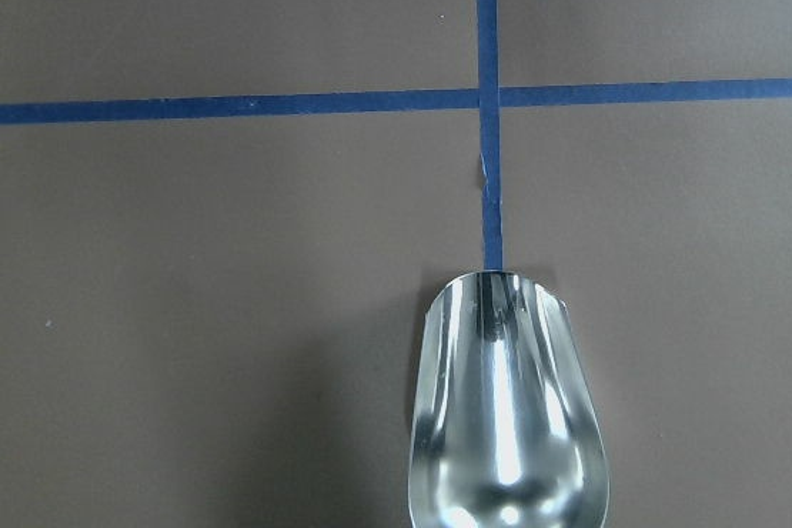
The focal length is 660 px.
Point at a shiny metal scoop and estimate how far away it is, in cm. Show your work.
Location: (508, 453)
Opposite edges: (415, 399), (590, 399)
Apparent size = 590 − 415 = 175 px
Actual size ≈ 8.8 cm
Distance from the camera = focal length × actual size ÷ apparent size = 660 × 8.8 ÷ 175 = 33.2 cm
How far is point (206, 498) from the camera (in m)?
0.343
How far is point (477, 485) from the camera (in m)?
0.325
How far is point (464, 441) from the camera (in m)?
0.324
